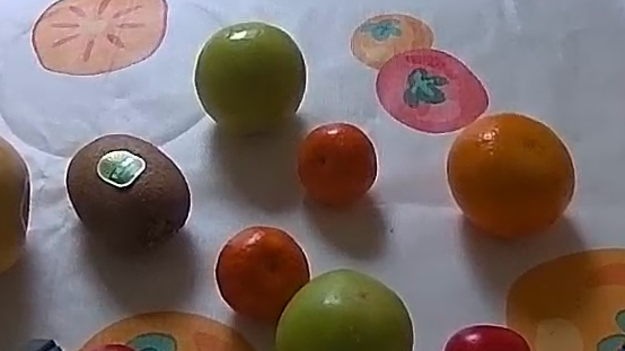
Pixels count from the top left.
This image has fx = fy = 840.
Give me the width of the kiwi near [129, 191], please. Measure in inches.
1.9
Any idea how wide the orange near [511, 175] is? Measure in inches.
2.2
